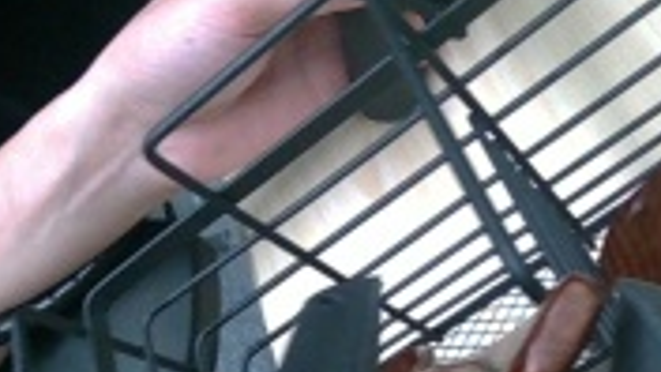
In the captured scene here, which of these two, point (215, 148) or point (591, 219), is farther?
point (215, 148)

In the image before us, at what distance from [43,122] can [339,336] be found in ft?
0.806

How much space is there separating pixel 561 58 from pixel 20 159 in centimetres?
20.2

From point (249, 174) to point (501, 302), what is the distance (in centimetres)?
12.2

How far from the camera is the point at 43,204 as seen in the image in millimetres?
310

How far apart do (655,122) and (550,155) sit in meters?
0.038

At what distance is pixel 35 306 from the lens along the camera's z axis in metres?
0.331

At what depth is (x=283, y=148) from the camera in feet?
0.580

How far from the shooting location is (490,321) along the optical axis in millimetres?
269

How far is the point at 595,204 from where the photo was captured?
26.6cm

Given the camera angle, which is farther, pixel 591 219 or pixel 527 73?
pixel 527 73

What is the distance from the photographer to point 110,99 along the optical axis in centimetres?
29.2

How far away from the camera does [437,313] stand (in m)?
0.279

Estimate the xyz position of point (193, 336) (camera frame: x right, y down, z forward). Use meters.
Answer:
(-0.052, 0.058, 0.315)

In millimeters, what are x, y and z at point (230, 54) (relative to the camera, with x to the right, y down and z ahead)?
(-31, -42, 275)

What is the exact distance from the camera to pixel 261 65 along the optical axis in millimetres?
292

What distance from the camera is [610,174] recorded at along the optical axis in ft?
0.856

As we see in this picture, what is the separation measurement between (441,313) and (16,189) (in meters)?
0.161

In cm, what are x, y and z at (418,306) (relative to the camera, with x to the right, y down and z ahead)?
(3.2, 4.3, 29.0)

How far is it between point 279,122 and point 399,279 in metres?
0.073
